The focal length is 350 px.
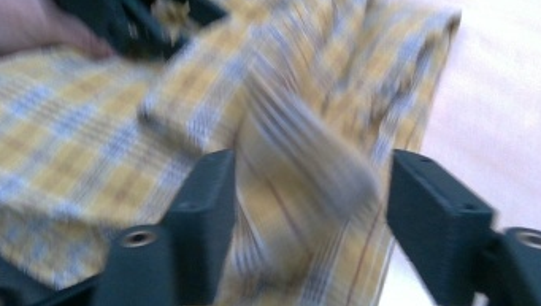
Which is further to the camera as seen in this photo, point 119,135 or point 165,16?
point 165,16

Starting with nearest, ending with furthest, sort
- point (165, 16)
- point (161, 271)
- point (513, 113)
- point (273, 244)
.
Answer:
point (161, 271) < point (273, 244) < point (513, 113) < point (165, 16)

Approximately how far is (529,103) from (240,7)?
0.786ft

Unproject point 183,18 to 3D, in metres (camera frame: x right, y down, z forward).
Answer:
(-0.070, -0.109, 0.283)

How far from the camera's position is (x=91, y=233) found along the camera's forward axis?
0.189 m

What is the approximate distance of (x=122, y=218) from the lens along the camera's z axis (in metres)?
0.172

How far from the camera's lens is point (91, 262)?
188mm

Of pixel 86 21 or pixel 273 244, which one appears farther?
pixel 86 21

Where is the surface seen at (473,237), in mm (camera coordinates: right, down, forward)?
(41, 17, 68)

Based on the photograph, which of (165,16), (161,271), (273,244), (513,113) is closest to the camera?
(161,271)

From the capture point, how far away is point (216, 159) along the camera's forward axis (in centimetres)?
9.8

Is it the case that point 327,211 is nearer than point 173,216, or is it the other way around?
point 173,216

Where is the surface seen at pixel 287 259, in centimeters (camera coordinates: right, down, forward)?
(0.9, 5.1, 16.6)

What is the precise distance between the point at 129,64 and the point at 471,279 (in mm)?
255

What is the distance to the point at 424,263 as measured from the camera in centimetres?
7.9

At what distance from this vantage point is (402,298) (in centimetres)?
16.0

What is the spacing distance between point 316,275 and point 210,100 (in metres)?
0.107

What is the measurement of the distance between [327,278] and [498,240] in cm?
11.4

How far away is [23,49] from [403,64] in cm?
28.8

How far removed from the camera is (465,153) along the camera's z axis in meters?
0.203

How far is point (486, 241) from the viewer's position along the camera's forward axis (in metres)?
0.068

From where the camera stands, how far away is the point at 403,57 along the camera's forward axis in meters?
0.253
